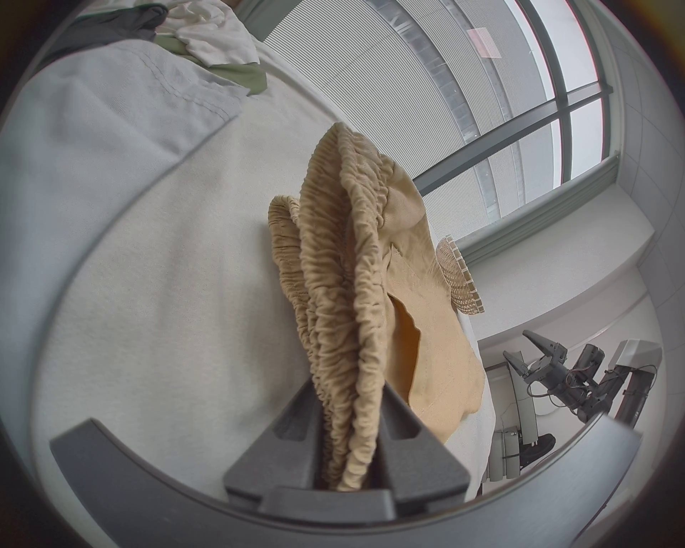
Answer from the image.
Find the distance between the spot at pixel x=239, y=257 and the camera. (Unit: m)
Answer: around 0.080m
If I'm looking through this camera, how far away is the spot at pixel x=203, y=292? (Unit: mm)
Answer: around 61mm
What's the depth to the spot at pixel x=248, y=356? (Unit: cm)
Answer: around 6.5cm
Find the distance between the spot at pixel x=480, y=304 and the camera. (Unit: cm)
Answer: around 43.5cm
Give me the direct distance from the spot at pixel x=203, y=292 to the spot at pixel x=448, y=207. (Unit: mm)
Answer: around 1635mm
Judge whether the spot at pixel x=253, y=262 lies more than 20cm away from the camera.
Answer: nope
